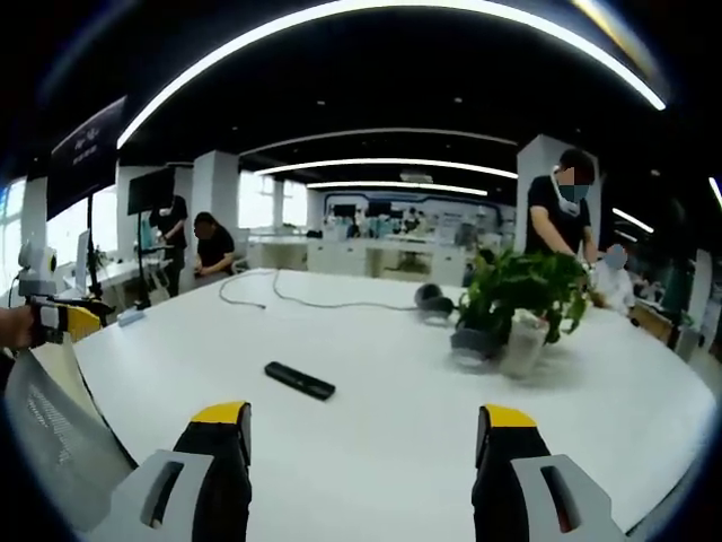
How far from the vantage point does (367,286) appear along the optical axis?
1.065 metres

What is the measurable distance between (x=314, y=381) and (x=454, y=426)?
24.8 cm

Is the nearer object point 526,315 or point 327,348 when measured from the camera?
point 526,315

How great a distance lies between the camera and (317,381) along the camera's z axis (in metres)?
0.400

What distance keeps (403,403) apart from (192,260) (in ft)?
8.241

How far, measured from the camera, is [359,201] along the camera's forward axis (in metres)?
5.492

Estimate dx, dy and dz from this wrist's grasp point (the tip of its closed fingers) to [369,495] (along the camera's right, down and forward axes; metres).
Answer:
(-0.002, 0.178, 0.075)

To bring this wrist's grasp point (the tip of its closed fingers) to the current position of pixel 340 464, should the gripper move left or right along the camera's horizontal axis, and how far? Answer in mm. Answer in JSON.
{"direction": "left", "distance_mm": 38}

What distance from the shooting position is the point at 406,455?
262 mm

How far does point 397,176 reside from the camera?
522.7 cm

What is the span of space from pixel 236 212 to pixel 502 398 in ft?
15.195

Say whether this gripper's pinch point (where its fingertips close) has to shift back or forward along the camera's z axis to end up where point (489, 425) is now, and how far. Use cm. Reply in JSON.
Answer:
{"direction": "back", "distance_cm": 4.6}

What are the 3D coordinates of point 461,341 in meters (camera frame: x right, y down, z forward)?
(0.212, 0.103, 0.467)

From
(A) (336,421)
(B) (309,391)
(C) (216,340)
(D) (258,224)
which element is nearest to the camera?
(A) (336,421)

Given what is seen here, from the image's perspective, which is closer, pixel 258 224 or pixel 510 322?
pixel 510 322

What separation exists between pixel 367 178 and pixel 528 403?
5.795 metres

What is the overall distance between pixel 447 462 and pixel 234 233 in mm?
2552

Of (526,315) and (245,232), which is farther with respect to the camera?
(245,232)

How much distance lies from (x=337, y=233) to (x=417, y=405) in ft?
9.494

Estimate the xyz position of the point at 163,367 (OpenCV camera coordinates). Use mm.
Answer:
(-437, 164, 372)

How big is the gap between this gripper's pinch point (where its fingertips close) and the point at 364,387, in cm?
30.2

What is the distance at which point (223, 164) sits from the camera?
10.462 feet

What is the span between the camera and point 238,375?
0.406 metres

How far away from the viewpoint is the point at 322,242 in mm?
2902

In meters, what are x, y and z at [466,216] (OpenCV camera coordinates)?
(2.567, -1.874, 5.232)

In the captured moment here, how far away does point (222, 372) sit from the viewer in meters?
0.406

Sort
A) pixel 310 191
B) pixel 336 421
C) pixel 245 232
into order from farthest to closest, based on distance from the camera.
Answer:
pixel 310 191
pixel 245 232
pixel 336 421
